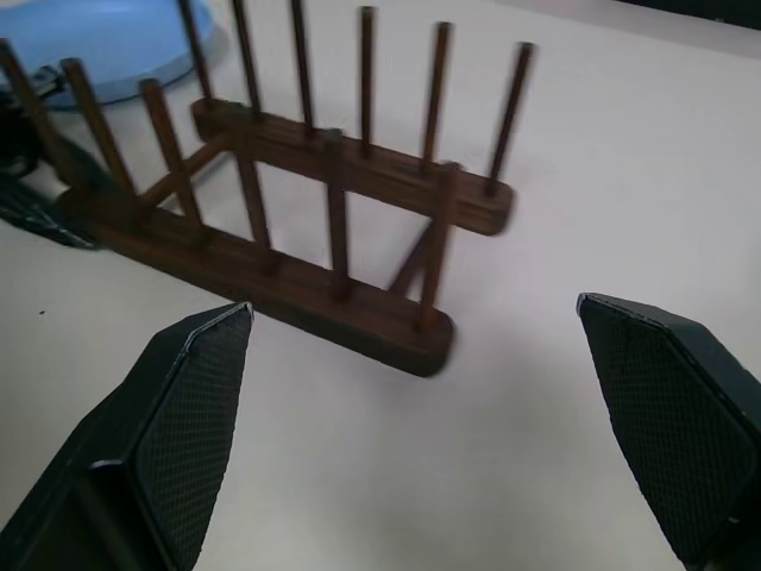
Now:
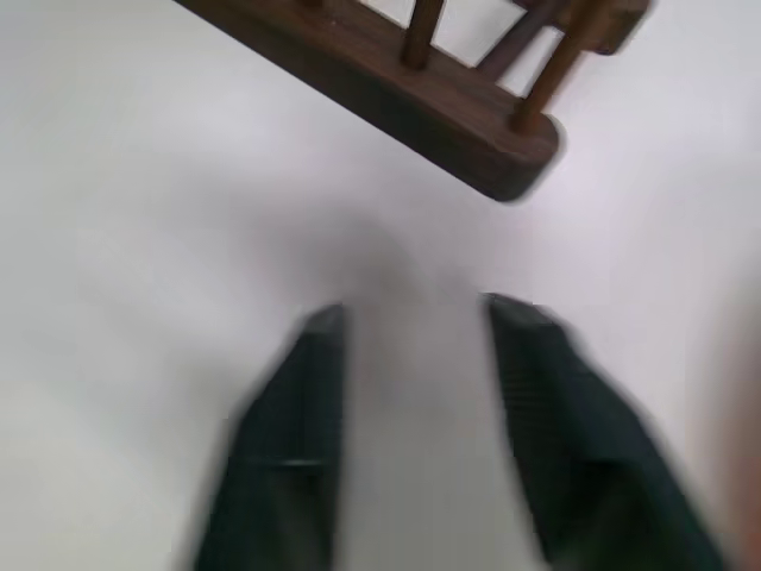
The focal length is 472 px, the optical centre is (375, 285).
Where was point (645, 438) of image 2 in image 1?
on the gripper
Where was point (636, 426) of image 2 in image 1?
on the gripper
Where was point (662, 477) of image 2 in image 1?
on the gripper
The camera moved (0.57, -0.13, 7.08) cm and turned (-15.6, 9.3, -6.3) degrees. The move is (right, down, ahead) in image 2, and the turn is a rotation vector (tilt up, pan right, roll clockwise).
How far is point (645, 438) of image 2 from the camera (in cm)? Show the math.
Match in image 1: it moves with the camera, so can't triangulate
Depth ≈ 6.3 cm
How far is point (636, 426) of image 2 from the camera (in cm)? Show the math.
Match in image 1: it moves with the camera, so can't triangulate
Depth ≈ 6.4 cm
